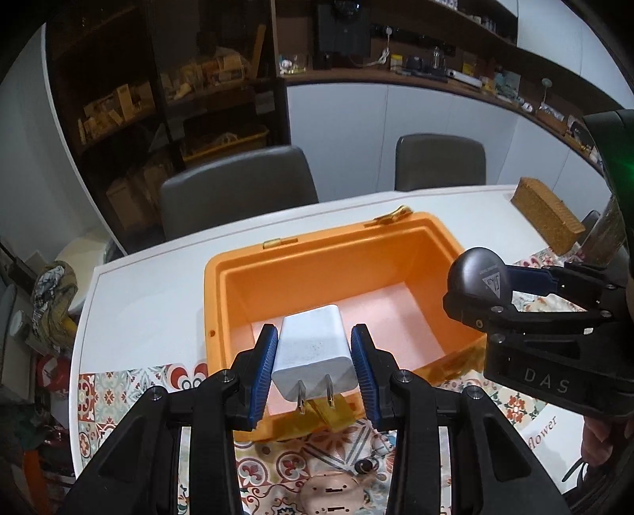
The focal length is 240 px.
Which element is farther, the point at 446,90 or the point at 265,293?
the point at 446,90

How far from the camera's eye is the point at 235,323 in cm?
25.2

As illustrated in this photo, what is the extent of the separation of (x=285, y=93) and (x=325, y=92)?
5.53 inches

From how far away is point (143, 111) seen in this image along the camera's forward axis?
57.6 cm

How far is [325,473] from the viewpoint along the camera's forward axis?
0.715 feet

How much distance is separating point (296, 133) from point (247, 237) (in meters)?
0.487

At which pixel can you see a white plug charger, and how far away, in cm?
(313,353), 10.3 cm

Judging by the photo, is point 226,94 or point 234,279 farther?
point 226,94

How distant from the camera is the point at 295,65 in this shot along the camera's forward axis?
693 mm

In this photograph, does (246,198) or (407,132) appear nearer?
(246,198)

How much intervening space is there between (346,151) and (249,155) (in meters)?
0.500

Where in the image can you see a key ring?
(367, 465)

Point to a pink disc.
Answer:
(331,494)

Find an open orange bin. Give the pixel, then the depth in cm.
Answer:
(301, 269), 29.1 cm

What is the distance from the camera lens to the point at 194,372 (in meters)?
0.311

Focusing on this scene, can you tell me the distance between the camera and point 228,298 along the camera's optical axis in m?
0.251

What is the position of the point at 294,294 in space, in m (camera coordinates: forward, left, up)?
(0.324, 0.026, -0.034)

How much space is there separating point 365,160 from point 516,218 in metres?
0.637

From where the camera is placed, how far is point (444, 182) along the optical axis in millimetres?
606

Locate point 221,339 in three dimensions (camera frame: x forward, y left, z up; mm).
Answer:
(204, 84, -64)

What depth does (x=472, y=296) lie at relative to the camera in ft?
0.385
